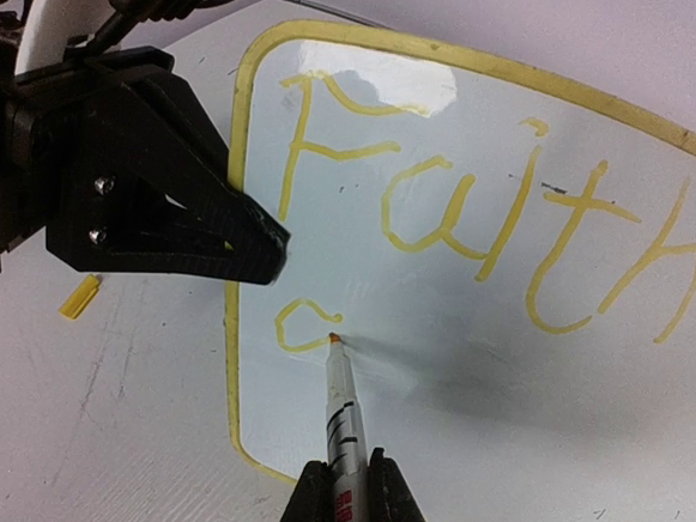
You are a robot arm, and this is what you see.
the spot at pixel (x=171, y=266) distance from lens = 13 cm
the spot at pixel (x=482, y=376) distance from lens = 14 cm
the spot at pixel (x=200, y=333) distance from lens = 27 cm
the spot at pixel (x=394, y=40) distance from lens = 10 cm
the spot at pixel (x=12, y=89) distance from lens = 8 cm
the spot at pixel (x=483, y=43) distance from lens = 47 cm
